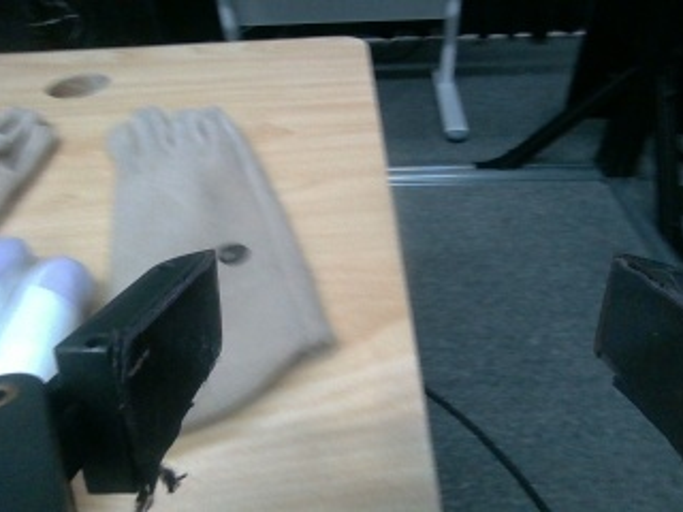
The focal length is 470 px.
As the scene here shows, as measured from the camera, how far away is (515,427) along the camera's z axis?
2.899 ft

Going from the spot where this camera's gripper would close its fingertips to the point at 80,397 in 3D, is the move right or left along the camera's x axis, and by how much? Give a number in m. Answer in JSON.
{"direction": "left", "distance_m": 0.048}

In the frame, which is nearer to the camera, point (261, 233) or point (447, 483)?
point (261, 233)

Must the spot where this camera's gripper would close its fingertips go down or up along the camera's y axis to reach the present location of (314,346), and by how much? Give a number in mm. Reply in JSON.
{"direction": "down", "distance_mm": 29}

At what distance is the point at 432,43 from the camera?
2.098 metres

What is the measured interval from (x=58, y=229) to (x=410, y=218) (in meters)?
1.153

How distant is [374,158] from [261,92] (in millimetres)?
134

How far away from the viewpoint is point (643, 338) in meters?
0.077

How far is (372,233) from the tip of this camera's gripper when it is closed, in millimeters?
136

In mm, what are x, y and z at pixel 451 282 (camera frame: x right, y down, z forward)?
(279, 67, 1164)

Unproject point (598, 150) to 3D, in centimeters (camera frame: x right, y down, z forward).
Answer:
(85.1, -35.0, 149.0)

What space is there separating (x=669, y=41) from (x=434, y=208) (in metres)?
0.724

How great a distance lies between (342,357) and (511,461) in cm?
79.6

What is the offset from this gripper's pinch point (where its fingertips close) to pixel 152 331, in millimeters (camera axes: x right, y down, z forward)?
(-42, 5, -43)

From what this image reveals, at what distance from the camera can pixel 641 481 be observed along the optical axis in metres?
0.795

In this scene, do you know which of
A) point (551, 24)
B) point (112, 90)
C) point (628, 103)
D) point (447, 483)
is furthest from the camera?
point (551, 24)

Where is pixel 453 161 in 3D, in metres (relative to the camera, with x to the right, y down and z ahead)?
(0.381, -0.322, 1.556)

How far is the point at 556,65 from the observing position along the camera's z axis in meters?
2.121

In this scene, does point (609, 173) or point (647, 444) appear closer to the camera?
point (647, 444)

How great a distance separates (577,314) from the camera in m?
1.068

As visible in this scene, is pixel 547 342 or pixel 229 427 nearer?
pixel 229 427

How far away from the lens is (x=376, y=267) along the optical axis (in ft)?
0.740

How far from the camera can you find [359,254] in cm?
23.3

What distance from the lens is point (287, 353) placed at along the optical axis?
181 mm

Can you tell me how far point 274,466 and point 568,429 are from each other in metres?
0.889

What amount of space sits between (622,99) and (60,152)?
1.471 metres

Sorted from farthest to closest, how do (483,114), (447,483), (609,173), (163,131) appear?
1. (483,114)
2. (609,173)
3. (447,483)
4. (163,131)
